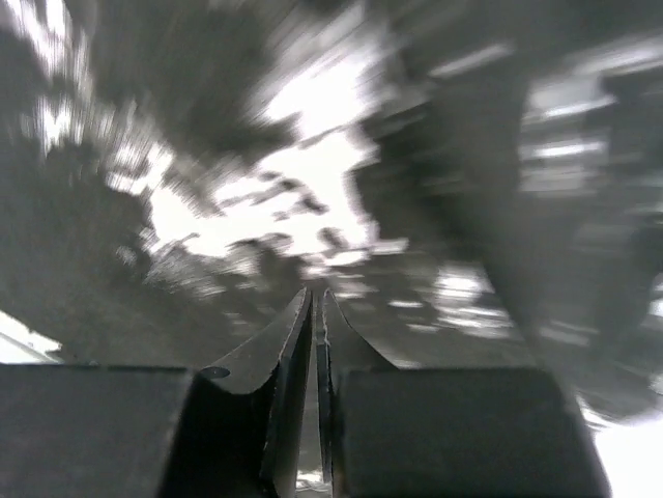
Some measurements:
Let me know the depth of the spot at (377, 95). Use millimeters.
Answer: 128
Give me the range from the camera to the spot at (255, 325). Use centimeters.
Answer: 19.3
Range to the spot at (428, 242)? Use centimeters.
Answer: 16.0
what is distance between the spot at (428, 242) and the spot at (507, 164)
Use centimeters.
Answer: 4.1
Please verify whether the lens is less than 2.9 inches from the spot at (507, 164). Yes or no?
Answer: no
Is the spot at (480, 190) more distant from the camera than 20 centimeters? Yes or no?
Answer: no
